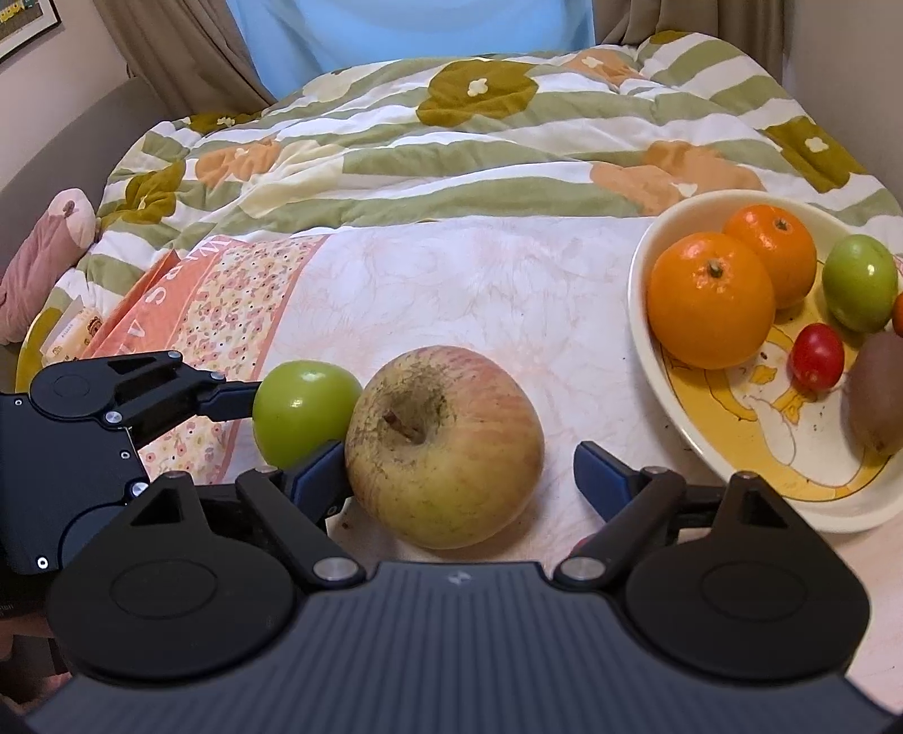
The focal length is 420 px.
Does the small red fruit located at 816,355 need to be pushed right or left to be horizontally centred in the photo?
left
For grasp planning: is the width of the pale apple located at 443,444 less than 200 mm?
yes
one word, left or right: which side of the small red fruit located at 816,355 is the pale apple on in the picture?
left
